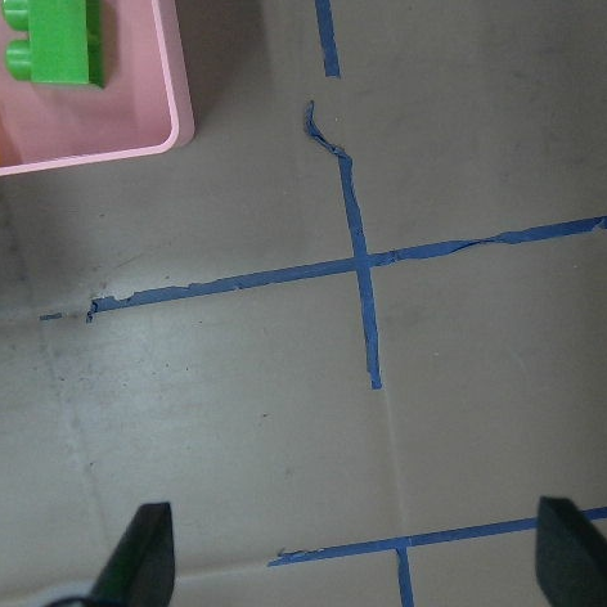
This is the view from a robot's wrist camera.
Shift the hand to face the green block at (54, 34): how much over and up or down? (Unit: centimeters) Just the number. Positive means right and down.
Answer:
[-17.7, -20.3]
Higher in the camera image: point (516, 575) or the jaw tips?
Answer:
the jaw tips
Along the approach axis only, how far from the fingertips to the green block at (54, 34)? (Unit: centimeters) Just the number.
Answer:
25.1
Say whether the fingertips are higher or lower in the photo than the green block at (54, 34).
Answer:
lower
